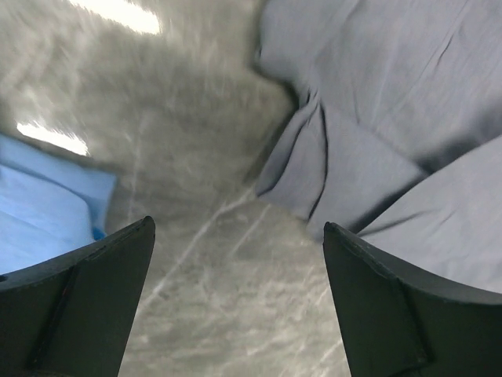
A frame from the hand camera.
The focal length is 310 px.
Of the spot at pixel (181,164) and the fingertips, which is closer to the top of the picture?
The spot at pixel (181,164) is closer to the top edge than the fingertips.

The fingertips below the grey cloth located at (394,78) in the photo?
Yes.

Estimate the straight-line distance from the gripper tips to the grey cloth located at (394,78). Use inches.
The grey cloth located at (394,78) is 6 in away.

